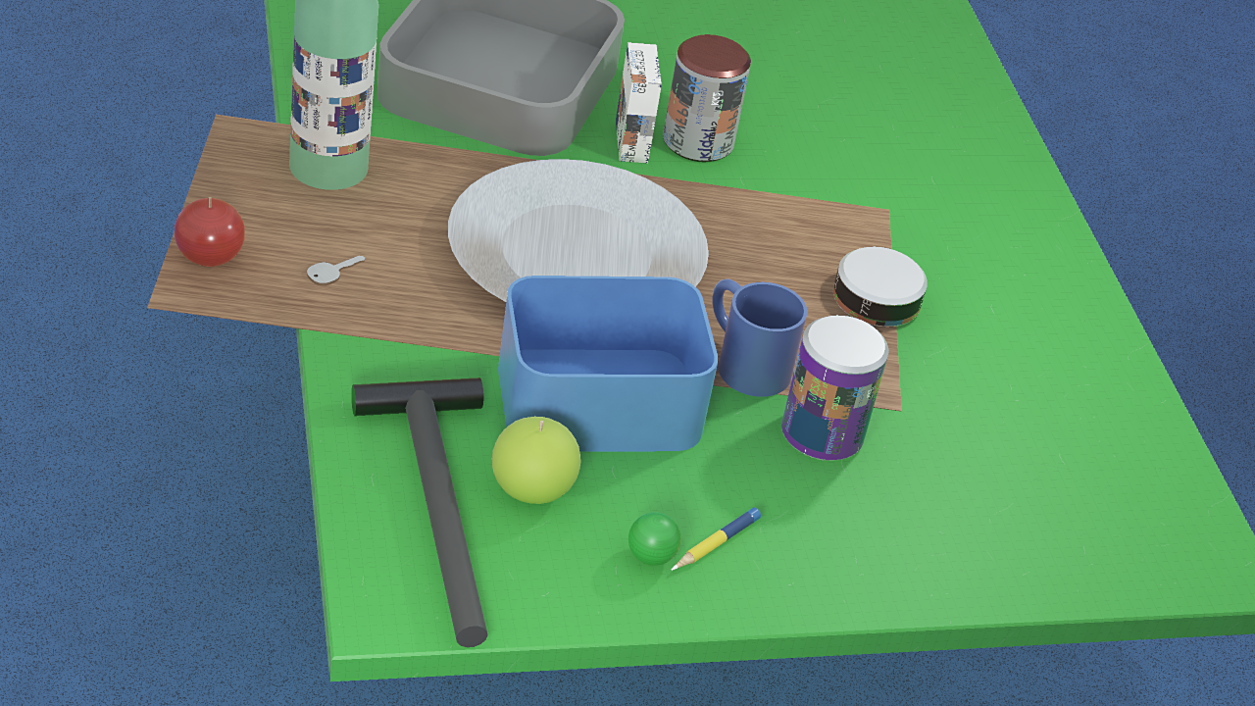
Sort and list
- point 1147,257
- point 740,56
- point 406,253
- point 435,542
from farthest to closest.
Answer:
point 1147,257 → point 740,56 → point 406,253 → point 435,542

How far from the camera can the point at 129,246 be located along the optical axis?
9.496 ft

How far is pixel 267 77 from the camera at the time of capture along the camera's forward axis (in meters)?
3.232

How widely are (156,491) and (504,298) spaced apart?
0.797 meters

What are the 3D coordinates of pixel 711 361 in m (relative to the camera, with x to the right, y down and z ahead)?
(0.071, 0.007, 1.827)

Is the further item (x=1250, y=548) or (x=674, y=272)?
(x=674, y=272)

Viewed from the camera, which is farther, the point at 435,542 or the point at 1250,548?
the point at 1250,548

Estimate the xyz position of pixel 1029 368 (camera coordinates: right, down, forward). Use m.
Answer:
(0.374, 0.014, 1.998)

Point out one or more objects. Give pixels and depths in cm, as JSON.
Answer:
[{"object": "can", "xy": [879, 286], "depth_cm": 200.2}, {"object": "hammer", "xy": [436, 481], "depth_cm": 174.7}]

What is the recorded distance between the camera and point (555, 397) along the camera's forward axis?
1786mm

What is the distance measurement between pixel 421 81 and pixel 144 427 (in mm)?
735

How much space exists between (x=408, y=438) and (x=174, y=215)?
4.100 feet

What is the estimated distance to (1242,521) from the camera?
1.879 metres

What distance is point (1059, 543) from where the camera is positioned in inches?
71.91

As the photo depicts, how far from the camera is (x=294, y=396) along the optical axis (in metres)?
2.717

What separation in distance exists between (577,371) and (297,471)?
0.808 m

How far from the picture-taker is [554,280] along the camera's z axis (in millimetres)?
1869

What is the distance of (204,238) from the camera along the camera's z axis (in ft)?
6.271
